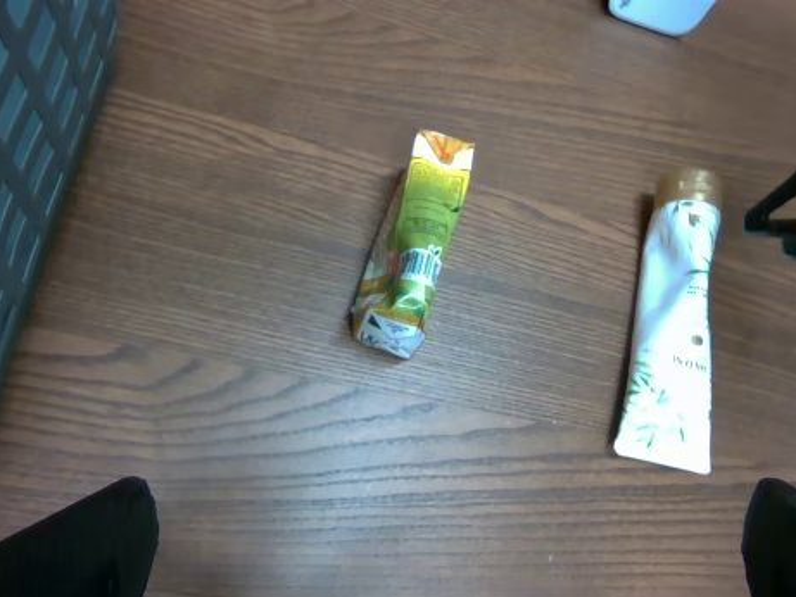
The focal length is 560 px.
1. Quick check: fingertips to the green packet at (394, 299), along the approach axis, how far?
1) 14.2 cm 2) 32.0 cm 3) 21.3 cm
3)
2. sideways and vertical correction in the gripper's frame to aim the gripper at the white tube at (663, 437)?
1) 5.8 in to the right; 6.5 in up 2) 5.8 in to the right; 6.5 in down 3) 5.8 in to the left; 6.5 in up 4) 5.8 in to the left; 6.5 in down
2)
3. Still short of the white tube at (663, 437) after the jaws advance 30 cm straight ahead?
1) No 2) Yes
1)
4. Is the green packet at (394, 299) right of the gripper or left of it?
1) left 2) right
1)
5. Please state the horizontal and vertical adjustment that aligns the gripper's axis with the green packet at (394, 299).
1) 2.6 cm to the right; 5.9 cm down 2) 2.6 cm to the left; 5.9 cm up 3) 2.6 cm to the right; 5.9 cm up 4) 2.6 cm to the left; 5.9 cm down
4)
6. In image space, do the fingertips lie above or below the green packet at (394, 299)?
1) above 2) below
2)
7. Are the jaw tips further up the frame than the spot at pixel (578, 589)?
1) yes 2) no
1)
